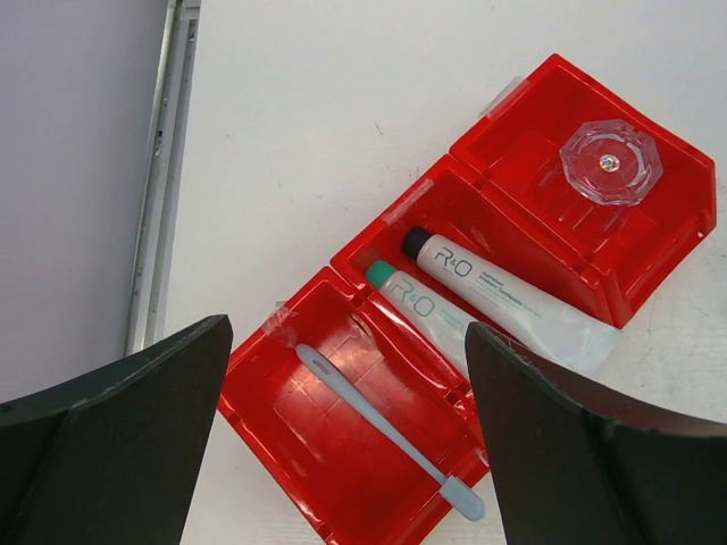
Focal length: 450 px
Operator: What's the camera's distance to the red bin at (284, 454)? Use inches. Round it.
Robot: 12
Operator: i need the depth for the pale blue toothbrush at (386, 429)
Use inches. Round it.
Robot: 13
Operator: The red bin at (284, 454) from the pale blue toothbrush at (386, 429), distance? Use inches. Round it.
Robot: 3
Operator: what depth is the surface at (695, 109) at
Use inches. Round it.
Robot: 16
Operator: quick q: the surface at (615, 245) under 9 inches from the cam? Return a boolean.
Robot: false
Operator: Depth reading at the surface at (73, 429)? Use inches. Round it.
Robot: 3
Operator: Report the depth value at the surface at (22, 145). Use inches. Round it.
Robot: 13
